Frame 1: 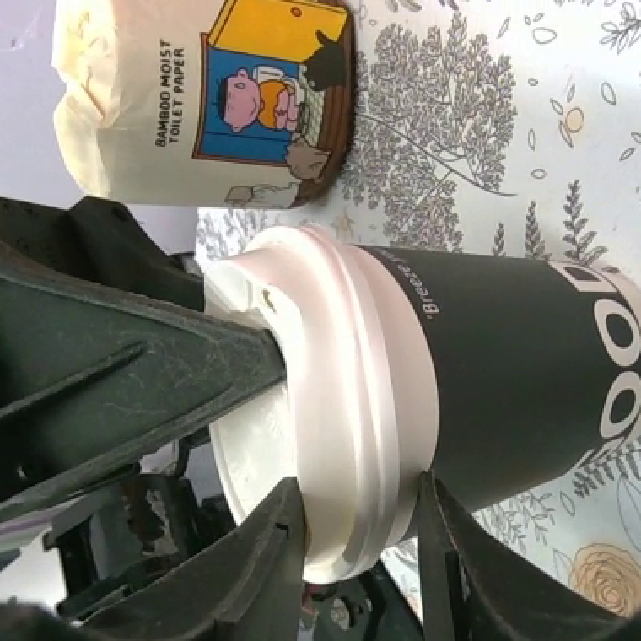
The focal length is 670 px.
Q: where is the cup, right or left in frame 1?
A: right
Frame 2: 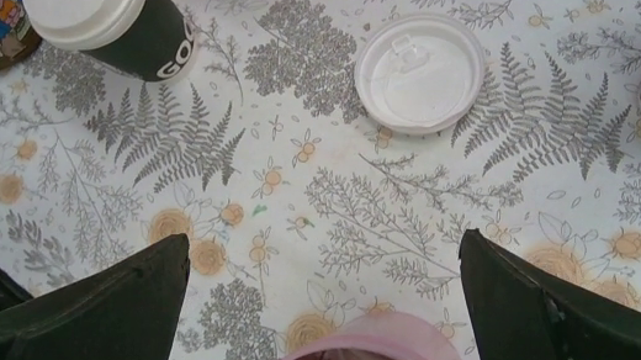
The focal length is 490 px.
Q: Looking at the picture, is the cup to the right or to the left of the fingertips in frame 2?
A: left
